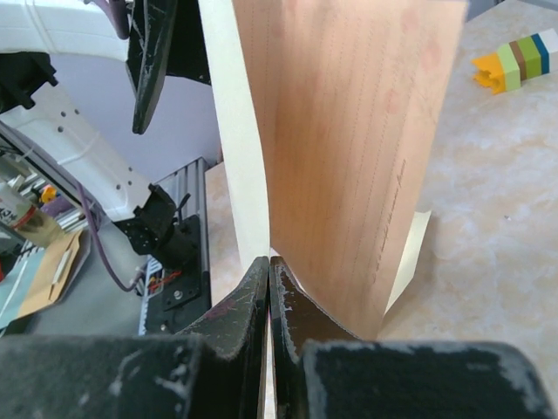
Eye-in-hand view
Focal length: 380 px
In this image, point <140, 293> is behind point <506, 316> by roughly 28.9 centimeters.
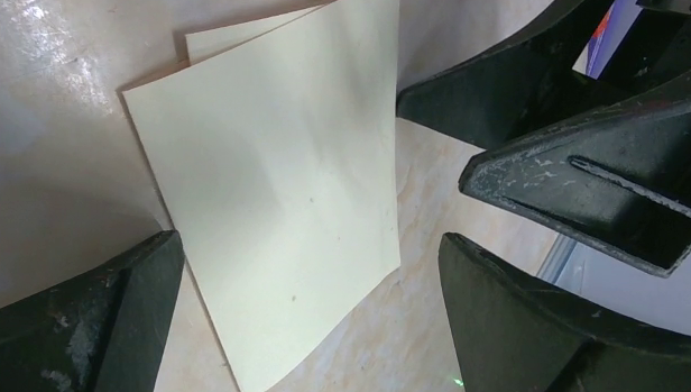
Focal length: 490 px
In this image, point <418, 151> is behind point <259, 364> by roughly 5.6 centimeters.
